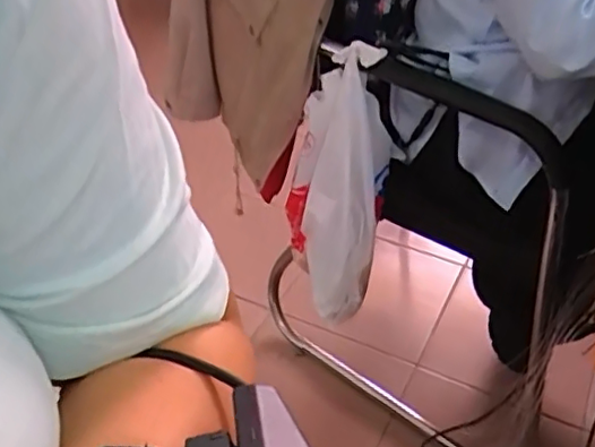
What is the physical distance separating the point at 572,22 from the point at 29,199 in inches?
25.35

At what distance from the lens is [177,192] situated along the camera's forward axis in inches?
11.18

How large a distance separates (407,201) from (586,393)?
0.49m

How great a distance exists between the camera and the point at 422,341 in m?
1.38

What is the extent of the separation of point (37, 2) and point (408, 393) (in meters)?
1.20

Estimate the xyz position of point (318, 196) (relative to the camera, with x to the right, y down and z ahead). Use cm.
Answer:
(3.1, -4.0, 99.3)

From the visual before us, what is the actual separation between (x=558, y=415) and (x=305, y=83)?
75.5cm

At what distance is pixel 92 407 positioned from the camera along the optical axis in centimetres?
27.4

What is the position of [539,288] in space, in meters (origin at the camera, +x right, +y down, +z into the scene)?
(0.322, 0.086, 0.881)

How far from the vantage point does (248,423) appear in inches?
9.09

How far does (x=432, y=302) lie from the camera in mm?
1731

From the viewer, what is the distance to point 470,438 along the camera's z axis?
3.642ft

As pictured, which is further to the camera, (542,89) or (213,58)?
(213,58)

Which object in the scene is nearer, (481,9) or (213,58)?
(481,9)

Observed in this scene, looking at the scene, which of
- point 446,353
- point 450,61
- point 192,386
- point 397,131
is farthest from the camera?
point 446,353

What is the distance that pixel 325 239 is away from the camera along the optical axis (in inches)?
39.24

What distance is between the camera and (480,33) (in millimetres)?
870

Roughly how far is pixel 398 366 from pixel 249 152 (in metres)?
0.54

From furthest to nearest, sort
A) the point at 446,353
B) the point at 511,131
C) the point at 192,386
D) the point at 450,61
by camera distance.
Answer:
the point at 446,353 > the point at 450,61 > the point at 511,131 > the point at 192,386

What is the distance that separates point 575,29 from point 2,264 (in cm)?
65.8

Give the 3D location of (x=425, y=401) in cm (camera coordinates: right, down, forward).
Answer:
(24.4, 33.8, 125.8)

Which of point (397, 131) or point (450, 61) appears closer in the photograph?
point (450, 61)

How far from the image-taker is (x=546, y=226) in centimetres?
86.5
